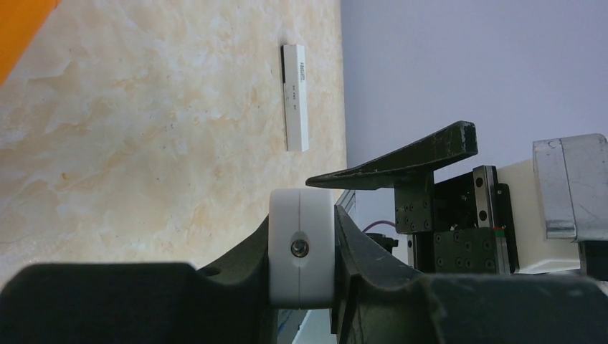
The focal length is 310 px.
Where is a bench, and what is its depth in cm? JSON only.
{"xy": [143, 142], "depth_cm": 23.0}
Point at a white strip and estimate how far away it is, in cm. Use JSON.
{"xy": [296, 97], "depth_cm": 44.2}
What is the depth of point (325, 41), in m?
0.618
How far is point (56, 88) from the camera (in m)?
0.174
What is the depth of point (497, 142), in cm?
73.1
